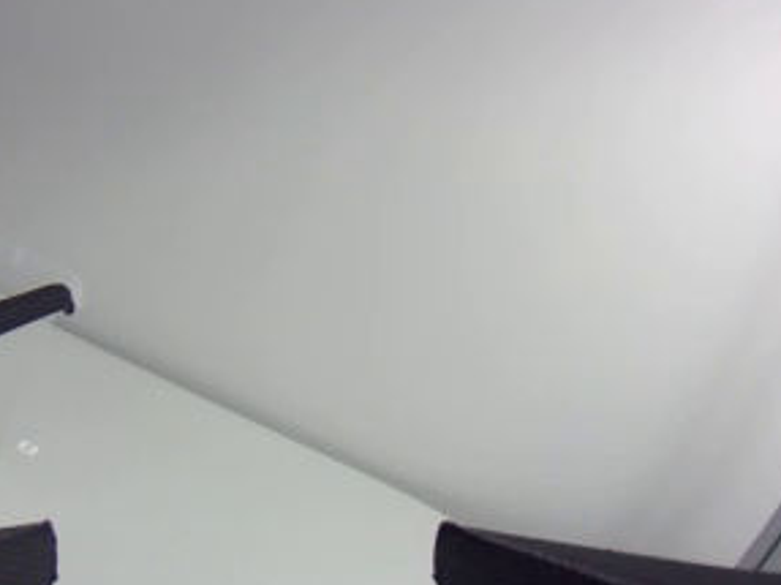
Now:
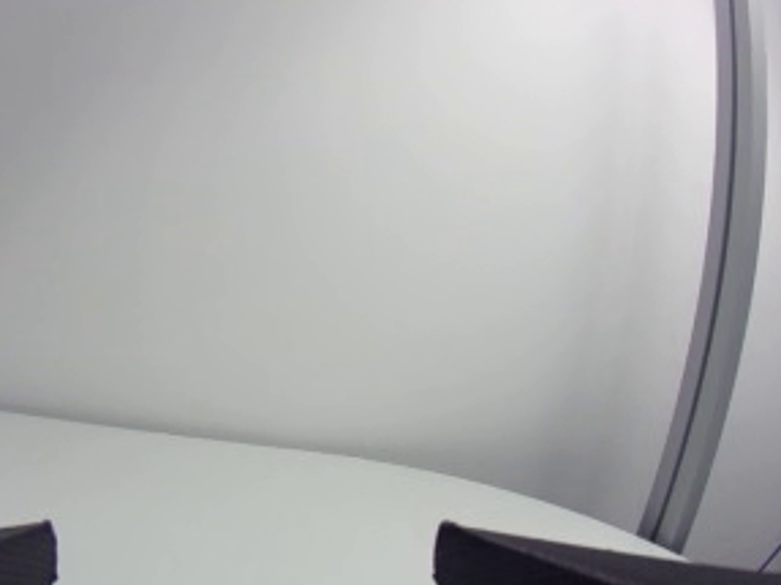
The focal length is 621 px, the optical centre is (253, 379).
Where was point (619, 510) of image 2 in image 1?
out of view
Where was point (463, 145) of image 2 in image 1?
[632, 232]
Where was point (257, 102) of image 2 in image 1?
[441, 113]
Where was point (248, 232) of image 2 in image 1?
[389, 246]
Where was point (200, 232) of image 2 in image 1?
[339, 228]
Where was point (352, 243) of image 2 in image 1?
[488, 292]
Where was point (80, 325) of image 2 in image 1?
[187, 280]
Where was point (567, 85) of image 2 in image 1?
[751, 208]
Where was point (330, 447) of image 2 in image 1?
[393, 479]
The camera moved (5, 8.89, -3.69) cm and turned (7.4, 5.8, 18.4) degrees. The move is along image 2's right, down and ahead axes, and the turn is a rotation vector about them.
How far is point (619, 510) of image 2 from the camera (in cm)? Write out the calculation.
Same point in image 1: out of view, so can't triangulate
Estimated depth: about 86.8 cm
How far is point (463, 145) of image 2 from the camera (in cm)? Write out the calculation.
Same point in image 1: (632, 232)
Lens distortion: too large to triangulate
Estimated depth: about 74.2 cm
